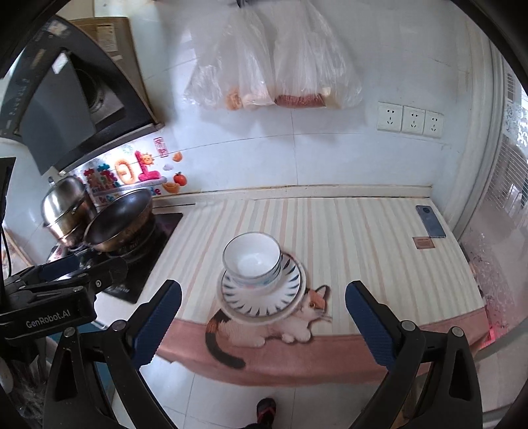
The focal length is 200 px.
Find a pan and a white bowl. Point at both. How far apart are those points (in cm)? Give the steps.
Pan: pixel (114, 227), depth ~ 64.3 cm
White bowl: pixel (251, 256), depth ~ 44.8 cm
Offset across the image ~ 56.0 cm
Depth offset = 64.3 - 44.8 = 19.5 cm
Total distance = sqrt(offset across the image**2 + depth offset**2) = sqrt(56.0**2 + 19.5**2) = 59.3 cm
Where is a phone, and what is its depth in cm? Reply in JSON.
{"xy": [429, 219], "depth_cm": 54.2}
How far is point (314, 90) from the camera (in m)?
0.393
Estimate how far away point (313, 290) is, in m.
0.459
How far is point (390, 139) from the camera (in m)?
0.529
